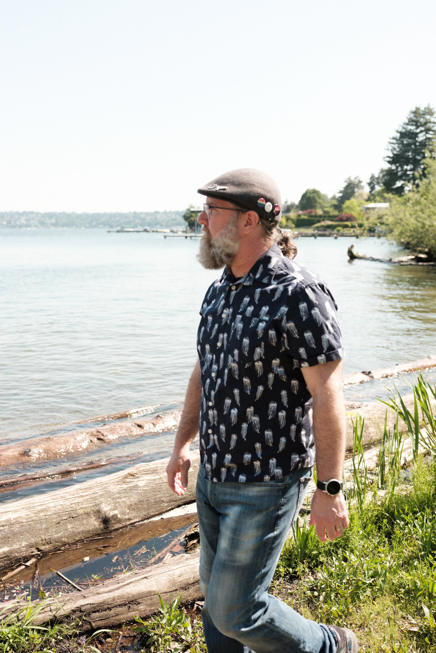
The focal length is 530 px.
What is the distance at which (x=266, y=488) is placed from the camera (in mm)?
2238

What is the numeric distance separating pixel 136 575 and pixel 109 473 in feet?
10.6

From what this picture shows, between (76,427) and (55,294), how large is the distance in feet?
72.2

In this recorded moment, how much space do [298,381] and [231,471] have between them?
19.3 inches

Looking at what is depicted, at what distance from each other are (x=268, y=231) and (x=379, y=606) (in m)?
2.22

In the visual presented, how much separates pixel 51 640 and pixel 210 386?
176cm

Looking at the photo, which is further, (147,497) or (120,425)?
(120,425)

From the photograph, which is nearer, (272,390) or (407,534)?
(272,390)

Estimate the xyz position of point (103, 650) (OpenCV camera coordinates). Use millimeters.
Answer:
(-656, 1855, 3033)

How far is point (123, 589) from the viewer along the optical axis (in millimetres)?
3234

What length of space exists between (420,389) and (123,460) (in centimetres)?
403

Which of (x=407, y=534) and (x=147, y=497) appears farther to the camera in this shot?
(x=147, y=497)

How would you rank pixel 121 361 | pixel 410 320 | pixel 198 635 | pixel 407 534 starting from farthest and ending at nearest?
pixel 410 320 > pixel 121 361 > pixel 407 534 > pixel 198 635

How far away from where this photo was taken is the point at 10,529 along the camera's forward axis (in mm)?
3977

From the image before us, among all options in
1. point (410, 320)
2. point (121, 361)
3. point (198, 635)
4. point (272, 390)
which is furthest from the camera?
point (410, 320)

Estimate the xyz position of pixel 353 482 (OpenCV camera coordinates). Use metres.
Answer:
(1.09, 1.26, 4.27)

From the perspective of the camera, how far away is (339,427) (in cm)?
217

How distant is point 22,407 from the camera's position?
9.88 meters

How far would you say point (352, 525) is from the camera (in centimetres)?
372

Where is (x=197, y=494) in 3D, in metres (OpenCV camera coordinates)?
(-0.10, 0.83, 2.62)

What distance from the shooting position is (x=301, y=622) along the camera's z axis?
7.85ft

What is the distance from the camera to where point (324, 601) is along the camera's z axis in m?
3.22

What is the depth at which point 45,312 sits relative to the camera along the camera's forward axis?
73.8 feet
